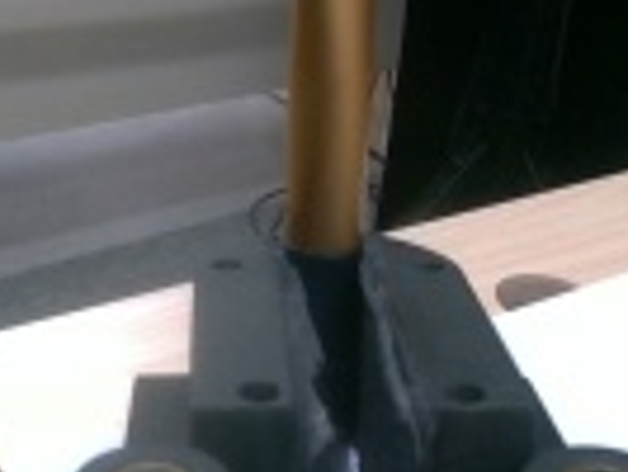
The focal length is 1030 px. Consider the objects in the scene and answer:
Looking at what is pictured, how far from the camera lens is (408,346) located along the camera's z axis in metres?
0.085

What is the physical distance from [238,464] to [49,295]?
1.667 m

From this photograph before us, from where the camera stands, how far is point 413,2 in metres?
1.410

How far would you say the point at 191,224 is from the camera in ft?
6.489

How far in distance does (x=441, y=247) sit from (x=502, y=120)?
1143 mm

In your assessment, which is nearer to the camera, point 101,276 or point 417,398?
point 417,398

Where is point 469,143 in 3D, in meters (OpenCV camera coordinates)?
(0.235, -0.141, 1.611)

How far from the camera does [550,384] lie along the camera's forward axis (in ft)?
1.294

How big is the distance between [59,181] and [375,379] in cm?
175.0

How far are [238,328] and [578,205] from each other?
20.33 inches

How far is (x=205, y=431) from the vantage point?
0.077 meters

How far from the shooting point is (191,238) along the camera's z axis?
1929 millimetres

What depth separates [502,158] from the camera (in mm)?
1660

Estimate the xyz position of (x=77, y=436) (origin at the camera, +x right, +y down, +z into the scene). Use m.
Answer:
(-0.080, 0.068, 0.336)

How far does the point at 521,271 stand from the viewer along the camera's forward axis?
0.503 m

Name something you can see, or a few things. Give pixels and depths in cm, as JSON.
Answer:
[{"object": "gold-brown pen", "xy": [332, 25], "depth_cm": 9.8}]

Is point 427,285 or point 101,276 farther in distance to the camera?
point 101,276

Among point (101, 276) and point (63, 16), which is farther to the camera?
point (101, 276)
